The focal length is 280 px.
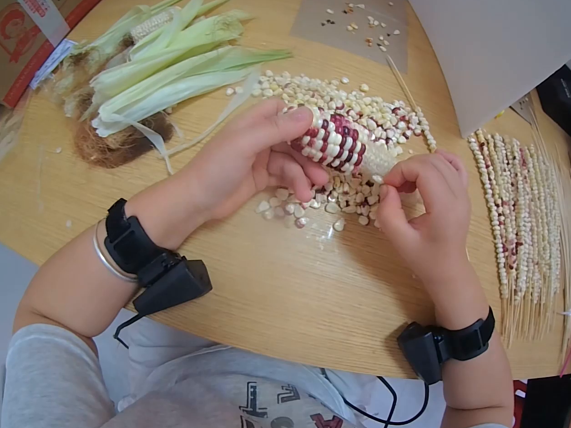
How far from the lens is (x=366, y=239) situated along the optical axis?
0.905ft

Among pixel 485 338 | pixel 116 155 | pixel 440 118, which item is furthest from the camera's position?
pixel 440 118

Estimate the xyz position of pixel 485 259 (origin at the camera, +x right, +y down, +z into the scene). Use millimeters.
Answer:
(258, 53, 291)

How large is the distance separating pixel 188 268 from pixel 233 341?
0.091 m

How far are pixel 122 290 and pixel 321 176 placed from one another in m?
0.196

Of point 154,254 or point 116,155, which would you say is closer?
point 154,254

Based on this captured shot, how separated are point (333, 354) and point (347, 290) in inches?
2.62

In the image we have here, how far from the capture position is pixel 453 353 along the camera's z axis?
21.3 cm

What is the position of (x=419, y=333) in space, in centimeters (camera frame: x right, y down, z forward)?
(12.7, 11.0, 22.5)

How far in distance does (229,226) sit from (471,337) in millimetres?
256

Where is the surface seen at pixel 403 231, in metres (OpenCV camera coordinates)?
(0.090, 0.012, 0.201)

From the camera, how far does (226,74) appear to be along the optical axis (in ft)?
0.945

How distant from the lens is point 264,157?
0.236m

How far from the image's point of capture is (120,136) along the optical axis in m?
0.247

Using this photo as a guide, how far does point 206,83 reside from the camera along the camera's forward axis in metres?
0.278

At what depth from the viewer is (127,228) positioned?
0.188m

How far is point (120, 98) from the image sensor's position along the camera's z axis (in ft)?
0.737

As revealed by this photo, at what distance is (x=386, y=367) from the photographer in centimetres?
25.2

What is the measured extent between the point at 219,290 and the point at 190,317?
4.1 cm

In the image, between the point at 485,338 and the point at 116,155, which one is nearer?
the point at 485,338

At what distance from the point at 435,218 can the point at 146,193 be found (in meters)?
0.216

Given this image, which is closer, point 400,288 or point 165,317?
point 165,317

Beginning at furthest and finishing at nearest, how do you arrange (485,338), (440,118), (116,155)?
(440,118) > (116,155) > (485,338)
